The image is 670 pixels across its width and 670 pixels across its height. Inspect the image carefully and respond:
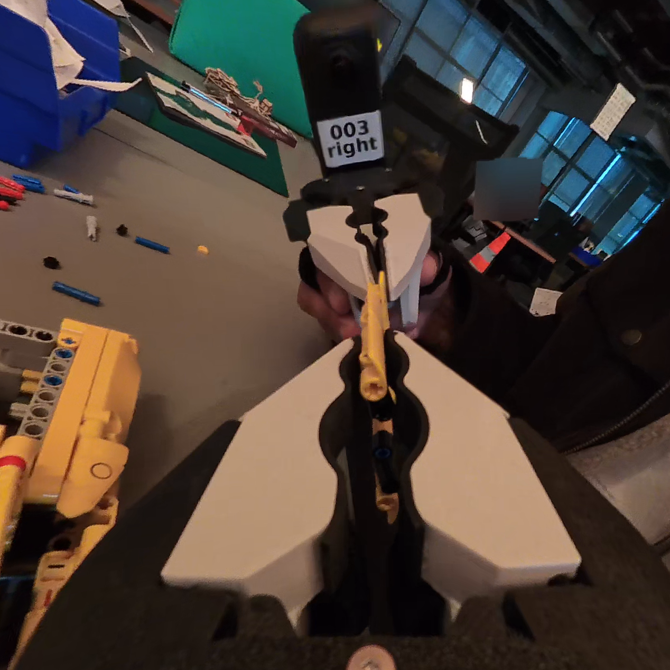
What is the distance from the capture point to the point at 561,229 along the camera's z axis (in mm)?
3882

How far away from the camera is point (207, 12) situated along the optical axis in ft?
3.76

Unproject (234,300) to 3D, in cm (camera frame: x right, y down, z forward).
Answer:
(-8.0, -2.6, 36.8)

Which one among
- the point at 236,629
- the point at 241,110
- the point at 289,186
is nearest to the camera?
the point at 236,629

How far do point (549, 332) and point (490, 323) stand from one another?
0.06 meters

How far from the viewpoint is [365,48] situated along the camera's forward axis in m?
0.25

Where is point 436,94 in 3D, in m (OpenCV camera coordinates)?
(0.294, -0.662, 1.234)

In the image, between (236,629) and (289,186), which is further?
(289,186)

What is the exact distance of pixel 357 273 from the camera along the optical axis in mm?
180

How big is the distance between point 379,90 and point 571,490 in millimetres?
255

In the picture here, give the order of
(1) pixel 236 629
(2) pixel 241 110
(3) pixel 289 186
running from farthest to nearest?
(2) pixel 241 110, (3) pixel 289 186, (1) pixel 236 629

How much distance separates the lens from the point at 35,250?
0.981 feet

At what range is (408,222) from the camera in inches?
8.16

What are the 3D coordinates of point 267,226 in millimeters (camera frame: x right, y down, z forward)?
(-78, -128, 547)

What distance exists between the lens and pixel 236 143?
0.79 metres

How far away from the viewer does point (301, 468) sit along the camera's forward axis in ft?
0.27

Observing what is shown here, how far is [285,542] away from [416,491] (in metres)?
0.02

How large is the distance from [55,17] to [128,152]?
12.6 centimetres

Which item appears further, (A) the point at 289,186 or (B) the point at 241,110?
(B) the point at 241,110

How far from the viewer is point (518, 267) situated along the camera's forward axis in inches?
143.98

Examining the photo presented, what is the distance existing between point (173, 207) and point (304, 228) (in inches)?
10.83

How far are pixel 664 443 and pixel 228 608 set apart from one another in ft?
1.00
